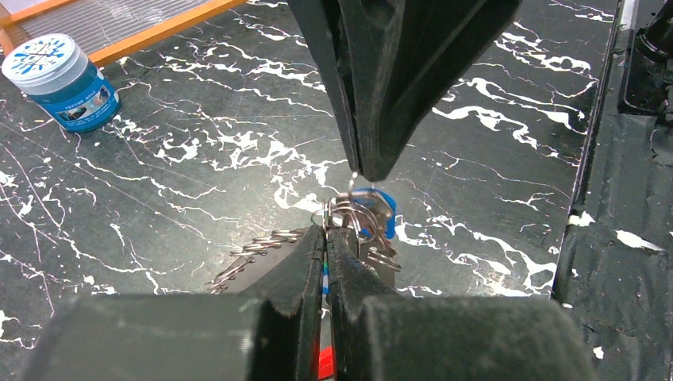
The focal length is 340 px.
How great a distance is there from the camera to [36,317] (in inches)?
9.86

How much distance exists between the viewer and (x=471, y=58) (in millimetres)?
115

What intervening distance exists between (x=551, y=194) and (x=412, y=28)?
0.234m

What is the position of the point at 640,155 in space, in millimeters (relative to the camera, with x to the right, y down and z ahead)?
(260, -32, 283)

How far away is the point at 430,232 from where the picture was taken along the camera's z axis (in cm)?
26.0

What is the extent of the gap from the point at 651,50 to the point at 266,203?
397mm

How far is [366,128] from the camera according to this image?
4.45 inches

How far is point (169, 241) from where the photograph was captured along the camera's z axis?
0.900 feet

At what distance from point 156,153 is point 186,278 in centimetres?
13.5

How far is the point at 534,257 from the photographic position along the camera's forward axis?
243 mm

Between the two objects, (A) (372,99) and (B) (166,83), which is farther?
(B) (166,83)

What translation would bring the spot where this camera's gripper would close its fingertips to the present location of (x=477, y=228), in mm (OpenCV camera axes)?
(113, 9, 109)

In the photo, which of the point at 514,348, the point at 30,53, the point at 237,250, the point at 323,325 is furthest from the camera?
the point at 30,53

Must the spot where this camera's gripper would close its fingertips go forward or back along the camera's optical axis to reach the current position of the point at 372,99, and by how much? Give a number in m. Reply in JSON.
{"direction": "back", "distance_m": 0.049}

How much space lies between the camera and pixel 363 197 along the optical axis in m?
0.150

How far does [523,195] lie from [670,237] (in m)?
0.101

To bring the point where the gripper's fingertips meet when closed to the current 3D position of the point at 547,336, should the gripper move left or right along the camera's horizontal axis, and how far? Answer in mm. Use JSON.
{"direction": "right", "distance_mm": 22}

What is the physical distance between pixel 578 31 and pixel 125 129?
492 millimetres

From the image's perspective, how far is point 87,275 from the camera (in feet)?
0.868

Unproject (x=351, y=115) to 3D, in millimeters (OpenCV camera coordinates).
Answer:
(7, -26, 114)

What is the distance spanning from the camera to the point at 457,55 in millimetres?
115

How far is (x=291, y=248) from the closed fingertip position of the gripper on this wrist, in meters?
0.019

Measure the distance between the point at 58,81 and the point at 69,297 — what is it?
0.190m

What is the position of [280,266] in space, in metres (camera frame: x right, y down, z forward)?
(-0.014, 0.021, 0.098)

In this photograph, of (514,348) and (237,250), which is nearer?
(514,348)

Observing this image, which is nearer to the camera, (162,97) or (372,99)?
(372,99)

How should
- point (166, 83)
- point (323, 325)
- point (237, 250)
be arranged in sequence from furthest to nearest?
point (166, 83) > point (237, 250) > point (323, 325)
